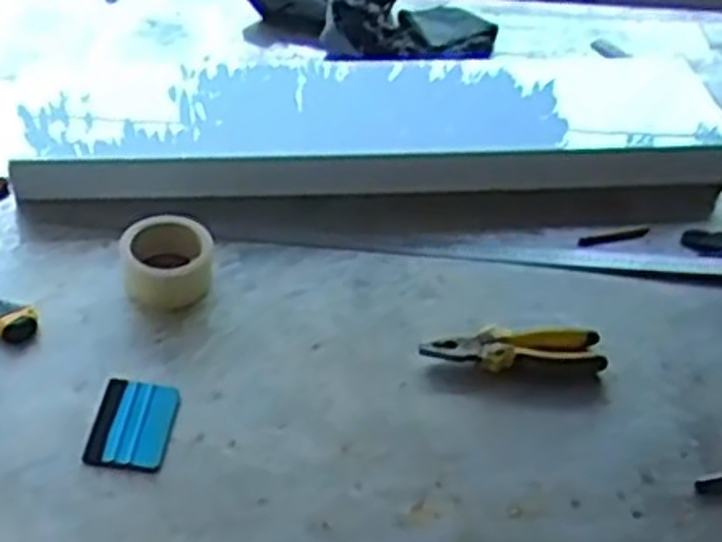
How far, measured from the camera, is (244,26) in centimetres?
149.1

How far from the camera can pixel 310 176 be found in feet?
3.944

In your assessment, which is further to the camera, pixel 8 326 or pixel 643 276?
pixel 643 276

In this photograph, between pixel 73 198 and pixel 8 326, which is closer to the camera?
pixel 8 326

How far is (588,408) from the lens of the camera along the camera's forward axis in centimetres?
102.2

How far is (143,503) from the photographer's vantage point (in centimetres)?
89.0

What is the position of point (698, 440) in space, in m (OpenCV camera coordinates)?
(0.328, 0.165, 0.991)

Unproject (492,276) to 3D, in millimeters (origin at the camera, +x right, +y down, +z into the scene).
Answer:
(147, 6, 1132)

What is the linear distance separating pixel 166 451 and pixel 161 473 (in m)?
0.023

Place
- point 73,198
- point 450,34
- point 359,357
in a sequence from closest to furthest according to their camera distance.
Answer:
point 359,357, point 73,198, point 450,34

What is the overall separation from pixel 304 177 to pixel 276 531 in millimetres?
466

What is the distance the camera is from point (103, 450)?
3.031ft

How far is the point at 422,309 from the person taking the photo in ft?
3.595

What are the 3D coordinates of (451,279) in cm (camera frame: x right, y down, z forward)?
(10.1, 1.0, 113.0)

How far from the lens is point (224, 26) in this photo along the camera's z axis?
1440mm

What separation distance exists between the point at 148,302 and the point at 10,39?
587mm

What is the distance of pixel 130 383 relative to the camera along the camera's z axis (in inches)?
38.17

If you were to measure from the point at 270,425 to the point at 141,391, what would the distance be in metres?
0.128

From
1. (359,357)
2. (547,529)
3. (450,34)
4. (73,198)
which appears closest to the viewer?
(547,529)

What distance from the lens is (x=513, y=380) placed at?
1013 millimetres

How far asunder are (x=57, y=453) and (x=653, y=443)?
0.567 metres

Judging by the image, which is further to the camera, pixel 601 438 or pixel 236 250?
pixel 236 250

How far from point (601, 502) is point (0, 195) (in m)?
0.734
